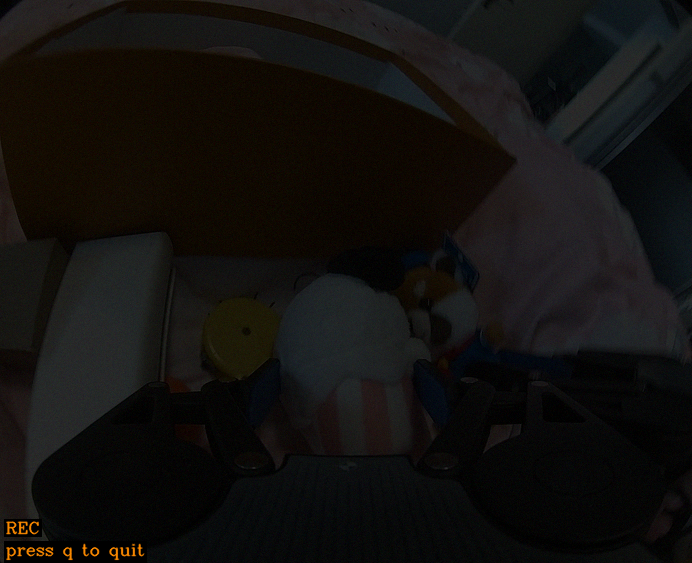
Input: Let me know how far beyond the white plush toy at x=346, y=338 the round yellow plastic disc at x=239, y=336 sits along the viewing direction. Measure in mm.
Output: 22 mm
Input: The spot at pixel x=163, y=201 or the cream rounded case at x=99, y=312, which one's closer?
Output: The cream rounded case at x=99, y=312
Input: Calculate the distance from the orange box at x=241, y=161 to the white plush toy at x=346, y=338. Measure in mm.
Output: 95 mm
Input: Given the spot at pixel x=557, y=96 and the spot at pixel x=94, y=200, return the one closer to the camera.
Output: The spot at pixel x=94, y=200
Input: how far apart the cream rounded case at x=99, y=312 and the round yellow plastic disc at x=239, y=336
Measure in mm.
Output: 75 mm
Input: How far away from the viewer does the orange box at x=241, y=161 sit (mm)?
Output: 137 mm
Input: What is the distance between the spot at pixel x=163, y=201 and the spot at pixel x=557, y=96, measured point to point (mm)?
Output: 4963 mm
